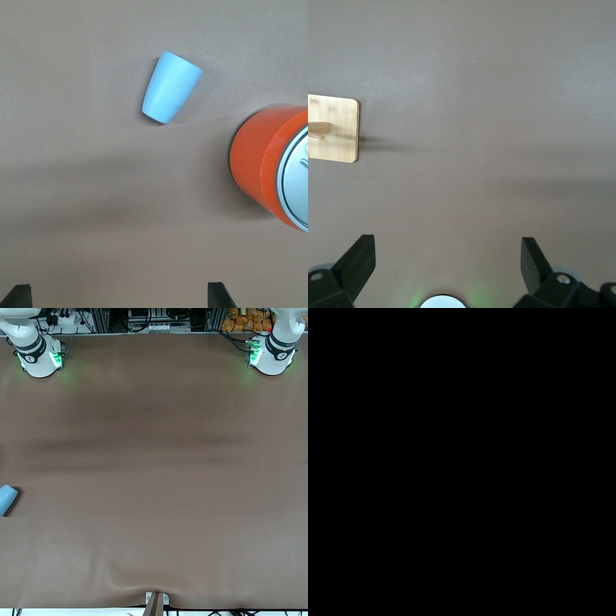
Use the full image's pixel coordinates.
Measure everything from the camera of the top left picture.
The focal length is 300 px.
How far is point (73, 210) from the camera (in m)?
0.610
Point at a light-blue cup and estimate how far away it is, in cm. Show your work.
Location: (171, 88)
Edge pixels: (154, 120), (184, 59)
Apparent span = √((184 - 154)² + (120 - 59)²) = 68 px
Actual span ≈ 11.0 cm
Distance from the camera = focal length × actual span / apparent span = 300 × 11.0 / 68 = 48.5 cm
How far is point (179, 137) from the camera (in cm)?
56.9
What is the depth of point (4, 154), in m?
0.589
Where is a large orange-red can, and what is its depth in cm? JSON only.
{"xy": [261, 167], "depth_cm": 41.4}
